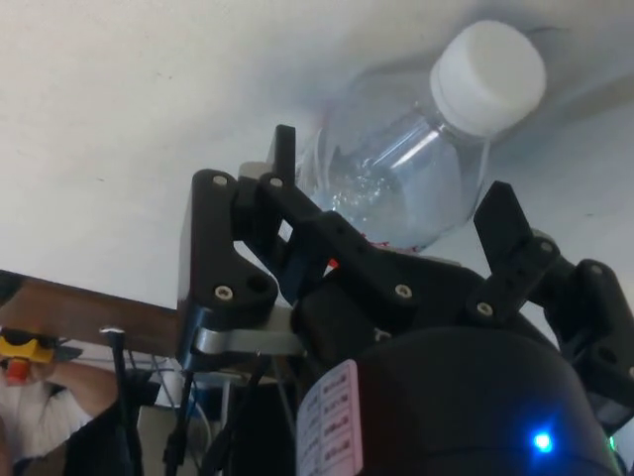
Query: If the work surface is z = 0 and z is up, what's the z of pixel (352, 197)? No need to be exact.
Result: 52 millimetres.
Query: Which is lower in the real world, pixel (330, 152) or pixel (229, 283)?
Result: Pixel (330, 152).
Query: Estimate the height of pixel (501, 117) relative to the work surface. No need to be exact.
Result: 45 millimetres.
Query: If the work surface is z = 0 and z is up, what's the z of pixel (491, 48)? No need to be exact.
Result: 29 millimetres.
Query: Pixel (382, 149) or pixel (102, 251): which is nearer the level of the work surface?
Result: Pixel (102, 251).
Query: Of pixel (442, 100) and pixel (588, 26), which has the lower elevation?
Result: Pixel (588, 26).
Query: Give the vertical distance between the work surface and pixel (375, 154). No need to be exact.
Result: 41 millimetres.
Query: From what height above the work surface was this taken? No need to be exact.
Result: 150 millimetres.
